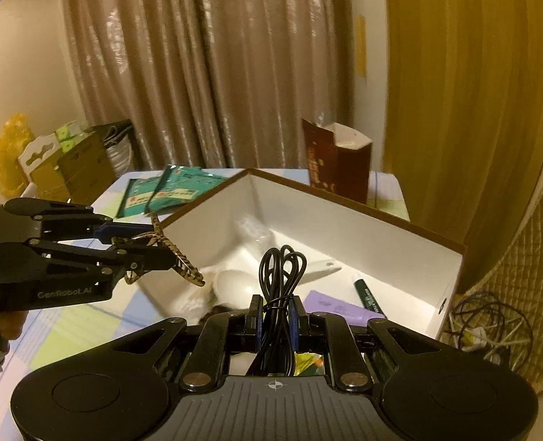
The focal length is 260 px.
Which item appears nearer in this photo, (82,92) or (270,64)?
(270,64)

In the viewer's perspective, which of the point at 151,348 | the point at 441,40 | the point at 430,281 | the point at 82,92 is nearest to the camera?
the point at 151,348

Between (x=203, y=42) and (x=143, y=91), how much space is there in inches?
20.80

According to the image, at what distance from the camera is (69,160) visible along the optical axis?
996 millimetres

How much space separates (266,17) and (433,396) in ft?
4.612

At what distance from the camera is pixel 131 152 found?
1515 mm

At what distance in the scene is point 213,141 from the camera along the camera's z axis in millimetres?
1480

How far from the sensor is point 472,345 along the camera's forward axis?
0.489 meters

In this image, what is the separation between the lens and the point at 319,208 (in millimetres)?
392

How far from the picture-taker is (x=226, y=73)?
1240 mm

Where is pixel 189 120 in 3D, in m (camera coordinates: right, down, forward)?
(-0.485, -0.599, 1.456)

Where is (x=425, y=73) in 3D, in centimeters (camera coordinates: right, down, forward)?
(32.4, -31.9, 43.5)

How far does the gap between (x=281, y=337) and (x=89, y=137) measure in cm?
149.8

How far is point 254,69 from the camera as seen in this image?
4.017ft

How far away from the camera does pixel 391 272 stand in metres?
0.353

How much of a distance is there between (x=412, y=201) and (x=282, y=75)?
95.2 cm

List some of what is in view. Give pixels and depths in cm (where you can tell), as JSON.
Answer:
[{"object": "dark green pen", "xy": [368, 298], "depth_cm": 34.6}, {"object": "coiled black cable", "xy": [281, 273]}]

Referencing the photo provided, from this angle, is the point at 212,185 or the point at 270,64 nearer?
the point at 212,185
